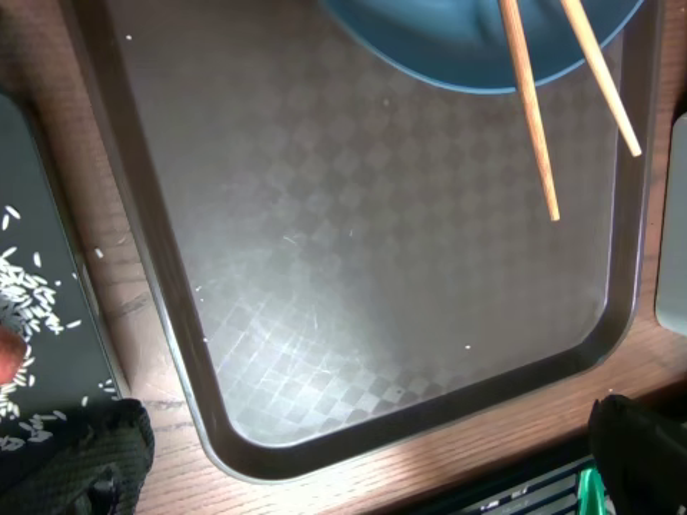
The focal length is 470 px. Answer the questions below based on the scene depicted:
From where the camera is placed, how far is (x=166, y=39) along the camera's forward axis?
20.2 centimetres

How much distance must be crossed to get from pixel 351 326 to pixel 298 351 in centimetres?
3.3

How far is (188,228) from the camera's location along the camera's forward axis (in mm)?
228

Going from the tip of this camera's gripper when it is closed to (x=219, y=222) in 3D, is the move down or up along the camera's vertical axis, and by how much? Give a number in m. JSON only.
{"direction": "up", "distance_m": 0.051}

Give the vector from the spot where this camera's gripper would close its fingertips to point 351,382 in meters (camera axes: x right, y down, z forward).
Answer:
(0.001, 0.042, 0.188)

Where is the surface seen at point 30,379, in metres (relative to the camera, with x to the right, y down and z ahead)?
(-0.150, 0.059, 0.229)

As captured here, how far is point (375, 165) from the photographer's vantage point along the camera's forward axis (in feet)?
0.806

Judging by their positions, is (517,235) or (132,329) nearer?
(132,329)

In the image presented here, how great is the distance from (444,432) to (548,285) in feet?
0.411

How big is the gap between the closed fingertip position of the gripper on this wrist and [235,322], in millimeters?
166

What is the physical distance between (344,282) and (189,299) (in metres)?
0.082

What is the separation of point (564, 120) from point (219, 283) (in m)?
0.219

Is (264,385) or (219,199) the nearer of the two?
(219,199)

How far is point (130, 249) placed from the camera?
8.89 inches

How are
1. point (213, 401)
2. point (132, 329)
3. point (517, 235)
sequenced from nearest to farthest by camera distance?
point (132, 329), point (213, 401), point (517, 235)

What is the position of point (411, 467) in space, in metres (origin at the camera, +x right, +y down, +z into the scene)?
(0.048, 0.147, 0.323)

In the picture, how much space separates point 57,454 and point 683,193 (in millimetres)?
367

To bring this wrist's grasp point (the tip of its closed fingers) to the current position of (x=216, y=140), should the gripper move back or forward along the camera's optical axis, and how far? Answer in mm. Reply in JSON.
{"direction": "forward", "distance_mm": 125}

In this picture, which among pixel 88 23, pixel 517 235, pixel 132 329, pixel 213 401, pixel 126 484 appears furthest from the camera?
pixel 517 235

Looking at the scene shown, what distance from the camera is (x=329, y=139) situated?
0.771 ft

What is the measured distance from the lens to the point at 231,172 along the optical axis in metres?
0.226

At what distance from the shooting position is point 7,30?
187mm

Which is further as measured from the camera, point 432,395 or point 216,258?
point 432,395

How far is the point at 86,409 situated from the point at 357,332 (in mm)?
146

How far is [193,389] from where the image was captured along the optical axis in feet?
0.798

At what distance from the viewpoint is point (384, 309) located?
27.4 cm

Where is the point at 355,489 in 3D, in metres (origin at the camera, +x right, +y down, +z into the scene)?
(0.009, 0.158, 0.314)
